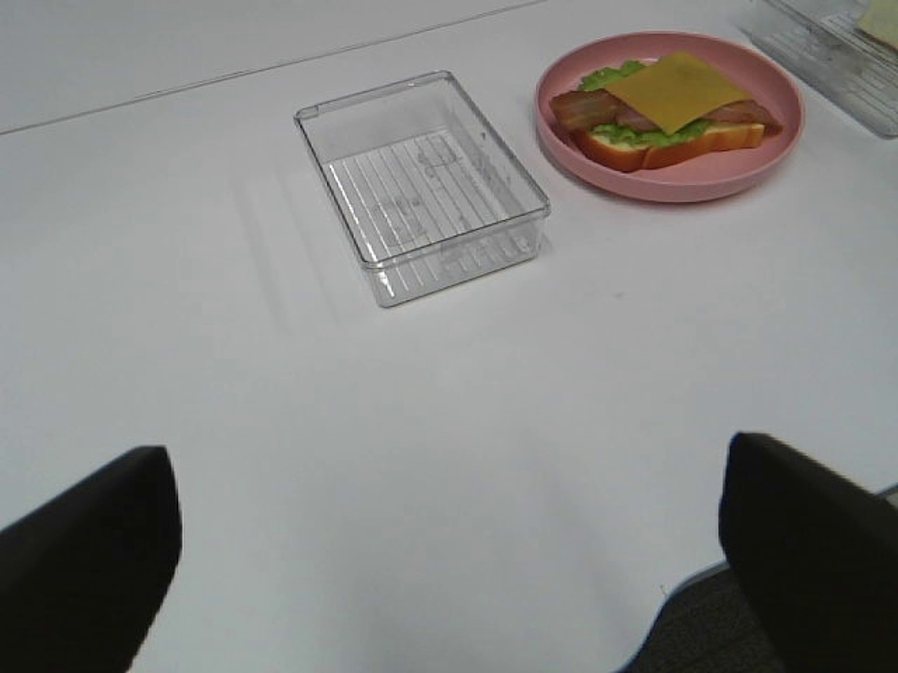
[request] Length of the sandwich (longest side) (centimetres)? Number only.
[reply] 14.6
